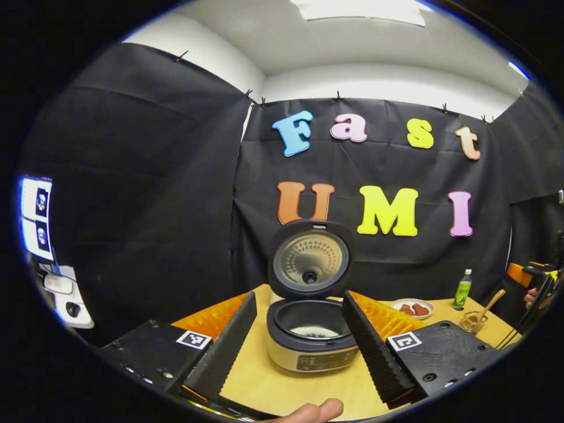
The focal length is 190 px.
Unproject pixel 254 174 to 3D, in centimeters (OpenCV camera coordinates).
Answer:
(-16.2, -23.6, 104.4)

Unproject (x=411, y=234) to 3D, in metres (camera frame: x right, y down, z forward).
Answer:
(0.644, 0.129, 0.771)

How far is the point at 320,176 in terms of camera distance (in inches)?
37.84

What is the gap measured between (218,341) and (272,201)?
3.068ft

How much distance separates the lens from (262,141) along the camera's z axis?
42.85 inches

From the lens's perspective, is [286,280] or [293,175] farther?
[293,175]

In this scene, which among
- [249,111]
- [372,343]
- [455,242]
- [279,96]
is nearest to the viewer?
[372,343]

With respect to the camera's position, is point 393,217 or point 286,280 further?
point 393,217

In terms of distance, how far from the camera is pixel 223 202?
0.995 metres

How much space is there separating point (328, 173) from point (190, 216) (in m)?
0.747

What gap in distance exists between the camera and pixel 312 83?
1.410m

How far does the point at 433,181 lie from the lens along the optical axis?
2.447ft

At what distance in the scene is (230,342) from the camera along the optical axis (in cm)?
8.1

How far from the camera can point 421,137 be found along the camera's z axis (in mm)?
769

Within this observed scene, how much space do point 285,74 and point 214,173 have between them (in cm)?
166.4

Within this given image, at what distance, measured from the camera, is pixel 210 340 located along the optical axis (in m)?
0.068

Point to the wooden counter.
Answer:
[262,382]

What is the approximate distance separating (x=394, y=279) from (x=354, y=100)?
122.4 centimetres
